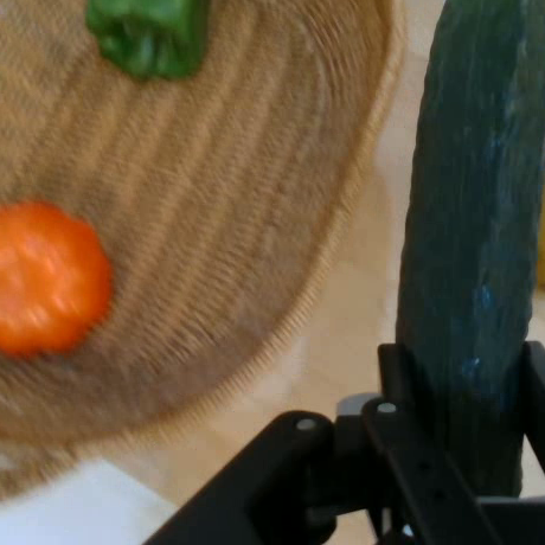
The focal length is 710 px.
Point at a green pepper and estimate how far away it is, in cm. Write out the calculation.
Location: (149, 21)
Opposite edges: (89, 28), (206, 28)
Size in the image = 206 - 89 = 117 px
Physical size ≈ 6.9 cm
Distance from the camera = focal length · physical size / size in the image = 710 · 6.9 / 117 = 41.9 cm
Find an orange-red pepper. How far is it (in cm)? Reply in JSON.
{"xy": [29, 275], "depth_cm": 37.1}
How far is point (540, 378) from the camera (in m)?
0.153
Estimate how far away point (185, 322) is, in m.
0.414
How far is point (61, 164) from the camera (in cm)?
44.7
